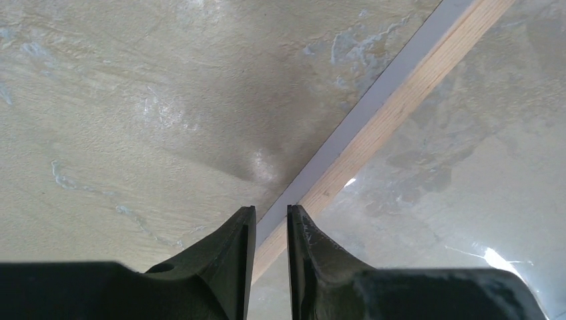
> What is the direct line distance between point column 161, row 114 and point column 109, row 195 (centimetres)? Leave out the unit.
6.0
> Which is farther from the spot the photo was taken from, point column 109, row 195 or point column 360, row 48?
point column 109, row 195
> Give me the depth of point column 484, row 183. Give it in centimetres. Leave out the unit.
18.3
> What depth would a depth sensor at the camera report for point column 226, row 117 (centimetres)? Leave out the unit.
14.4
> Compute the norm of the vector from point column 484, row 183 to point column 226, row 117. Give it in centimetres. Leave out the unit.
16.6
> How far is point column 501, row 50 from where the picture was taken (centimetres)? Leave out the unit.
14.1
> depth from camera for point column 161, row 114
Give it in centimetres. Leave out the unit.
14.0
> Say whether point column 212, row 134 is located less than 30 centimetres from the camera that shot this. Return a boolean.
true
